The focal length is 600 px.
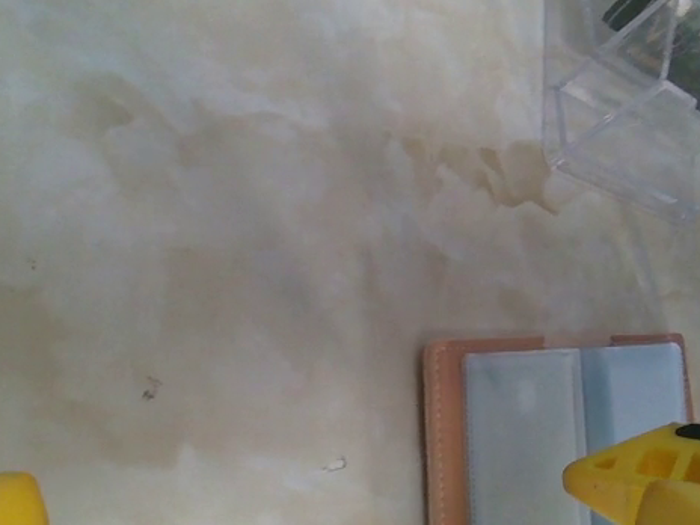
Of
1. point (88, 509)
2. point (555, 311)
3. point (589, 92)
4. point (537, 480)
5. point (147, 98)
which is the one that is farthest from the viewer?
point (589, 92)

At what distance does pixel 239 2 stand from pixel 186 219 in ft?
0.210

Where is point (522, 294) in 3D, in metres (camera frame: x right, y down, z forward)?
(0.063, 0.012, 0.218)

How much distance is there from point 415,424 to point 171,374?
0.079 metres

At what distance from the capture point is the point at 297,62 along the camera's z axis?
0.571ft

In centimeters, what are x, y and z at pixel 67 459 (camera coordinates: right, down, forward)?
(-6.1, 4.3, 12.5)

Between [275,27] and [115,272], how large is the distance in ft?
0.276

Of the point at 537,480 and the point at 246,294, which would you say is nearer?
the point at 246,294

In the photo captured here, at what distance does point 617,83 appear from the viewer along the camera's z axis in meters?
0.250

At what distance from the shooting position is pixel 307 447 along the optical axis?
0.158m

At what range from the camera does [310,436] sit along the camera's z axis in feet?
0.524

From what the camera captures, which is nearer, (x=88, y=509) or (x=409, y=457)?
(x=88, y=509)

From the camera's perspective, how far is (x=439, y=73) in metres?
0.208

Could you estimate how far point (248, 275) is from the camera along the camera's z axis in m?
0.156

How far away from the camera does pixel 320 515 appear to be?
6.22 inches

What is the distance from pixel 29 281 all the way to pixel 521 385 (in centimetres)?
15.1

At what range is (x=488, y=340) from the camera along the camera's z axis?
0.198 m

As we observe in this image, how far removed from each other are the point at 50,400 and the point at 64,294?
23mm

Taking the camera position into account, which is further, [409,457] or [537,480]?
[537,480]

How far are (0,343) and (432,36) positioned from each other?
0.535ft

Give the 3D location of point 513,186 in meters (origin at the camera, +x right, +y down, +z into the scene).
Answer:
(0.061, -0.028, 0.223)

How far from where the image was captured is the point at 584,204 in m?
0.248

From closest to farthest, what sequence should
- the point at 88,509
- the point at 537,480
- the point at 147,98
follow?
the point at 88,509, the point at 147,98, the point at 537,480
